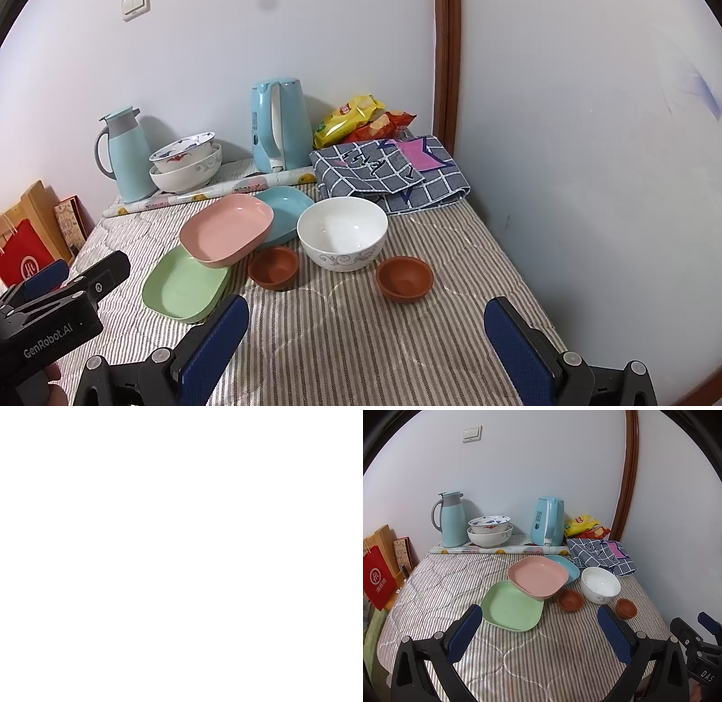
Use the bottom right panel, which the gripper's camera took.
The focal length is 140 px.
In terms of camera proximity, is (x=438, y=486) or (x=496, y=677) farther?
(x=438, y=486)

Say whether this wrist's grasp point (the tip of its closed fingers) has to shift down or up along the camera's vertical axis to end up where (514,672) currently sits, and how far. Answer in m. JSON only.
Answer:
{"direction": "down", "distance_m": 0.167}

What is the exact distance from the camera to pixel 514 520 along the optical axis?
0.641 meters

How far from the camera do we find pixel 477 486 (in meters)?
0.510

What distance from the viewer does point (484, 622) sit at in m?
0.281

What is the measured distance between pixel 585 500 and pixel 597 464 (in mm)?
215

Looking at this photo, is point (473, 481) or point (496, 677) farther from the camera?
point (473, 481)

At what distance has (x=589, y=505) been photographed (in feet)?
2.107

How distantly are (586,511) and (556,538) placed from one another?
26.9cm

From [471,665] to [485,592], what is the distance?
0.205m

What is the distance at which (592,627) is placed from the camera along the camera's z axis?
0.973ft

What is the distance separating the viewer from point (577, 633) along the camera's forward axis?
0.931ft

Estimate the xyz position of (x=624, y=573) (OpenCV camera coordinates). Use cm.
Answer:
(33.1, 3.0, 46.6)

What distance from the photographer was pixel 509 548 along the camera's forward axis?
1.665ft

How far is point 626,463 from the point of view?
479 millimetres

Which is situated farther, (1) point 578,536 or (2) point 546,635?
(1) point 578,536

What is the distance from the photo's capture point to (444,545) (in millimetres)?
507

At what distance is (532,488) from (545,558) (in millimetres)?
373

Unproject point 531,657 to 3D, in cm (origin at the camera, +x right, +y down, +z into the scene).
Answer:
(-1.8, 18.3, 23.2)

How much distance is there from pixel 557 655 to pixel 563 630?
0.208ft

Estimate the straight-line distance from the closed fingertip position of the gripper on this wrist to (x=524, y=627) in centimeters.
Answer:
18.8

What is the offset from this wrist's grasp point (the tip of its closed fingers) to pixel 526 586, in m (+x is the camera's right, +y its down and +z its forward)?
(-0.035, 0.016, 0.220)

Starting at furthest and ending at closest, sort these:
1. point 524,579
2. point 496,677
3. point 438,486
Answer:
point 438,486 → point 524,579 → point 496,677

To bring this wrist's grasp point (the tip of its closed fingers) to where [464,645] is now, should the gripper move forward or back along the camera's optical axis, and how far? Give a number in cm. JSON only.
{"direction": "back", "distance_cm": 5.9}

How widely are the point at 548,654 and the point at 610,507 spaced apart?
2.495 feet

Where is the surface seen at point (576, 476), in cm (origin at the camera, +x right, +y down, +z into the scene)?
(17.8, -43.2, 54.9)

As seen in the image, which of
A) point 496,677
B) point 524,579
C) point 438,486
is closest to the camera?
point 496,677
